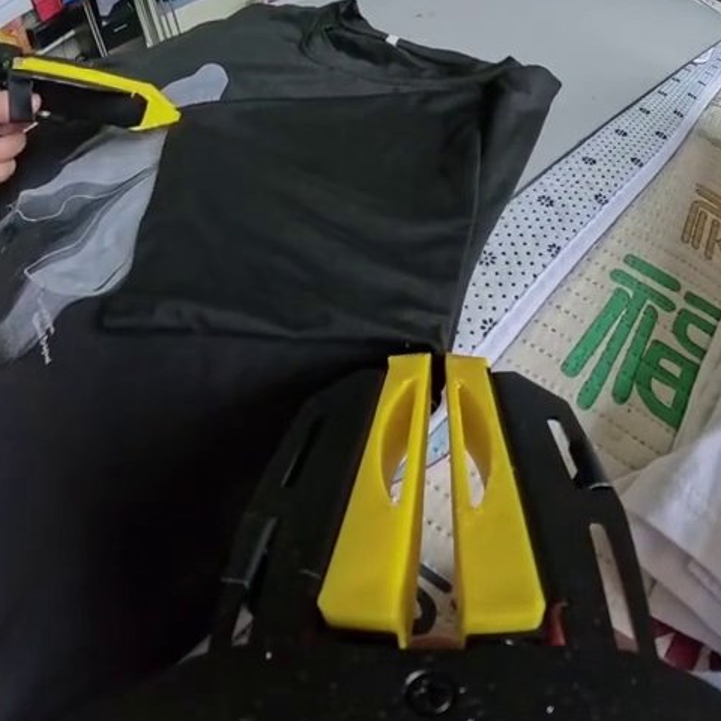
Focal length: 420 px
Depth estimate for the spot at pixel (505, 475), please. ~76 mm
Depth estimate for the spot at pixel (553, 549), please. ~62 mm
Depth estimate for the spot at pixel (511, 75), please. ~251 mm
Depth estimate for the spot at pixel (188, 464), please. ~171 mm
